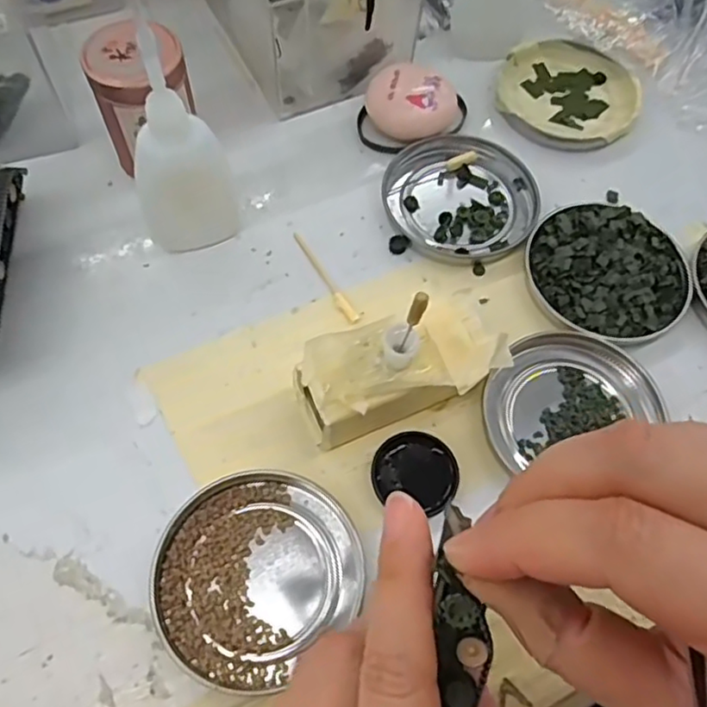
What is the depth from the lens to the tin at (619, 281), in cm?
31.6
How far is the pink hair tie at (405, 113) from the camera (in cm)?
35.2
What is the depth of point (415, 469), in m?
0.265
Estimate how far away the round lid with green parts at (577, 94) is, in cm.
37.3
